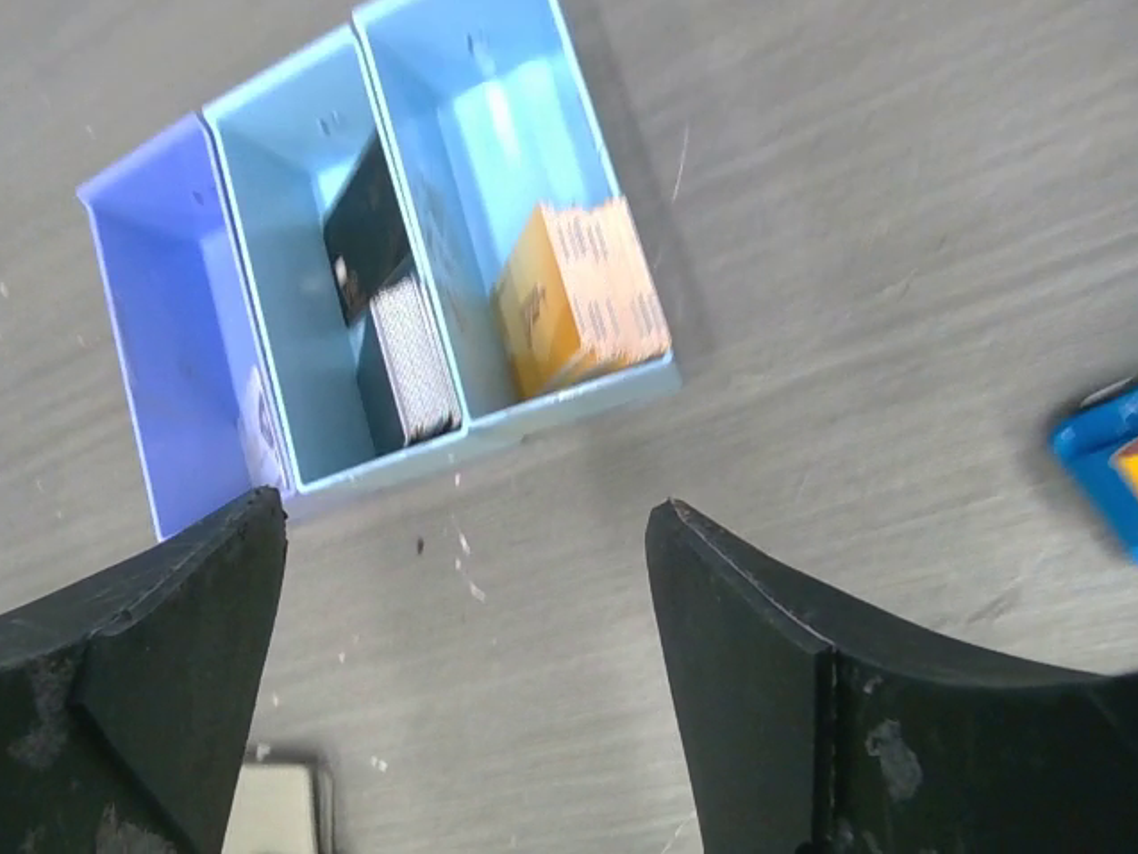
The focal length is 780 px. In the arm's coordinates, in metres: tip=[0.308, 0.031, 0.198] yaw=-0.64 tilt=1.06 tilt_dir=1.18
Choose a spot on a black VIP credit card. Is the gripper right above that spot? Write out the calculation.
Black VIP credit card: at (367, 245)
Going straight down, the gripper lands at: (649, 519)
Error right in the picture ≈ -0.109 m
Error up in the picture ≈ 0.116 m
Picture right, in the arm's axes = (cos(yaw), sin(yaw)) = (cos(-0.64), sin(-0.64)) = (0.802, -0.597)
Picture up, in the arm's axes = (-sin(yaw), cos(yaw)) = (0.597, 0.802)
Move = error right × picture right + error up × picture up = -0.109 × (0.802, -0.597) + 0.116 × (0.597, 0.802) = (-0.018, 0.158) m
Goal = tip + move = (0.308, 0.031) + (-0.018, 0.158) = (0.290, 0.189) m
Distance to move = √((-0.018)² + 0.158²) = 0.159 m
Lined up (within 0.02 m)? 0.159 ≥ 0.02, so no
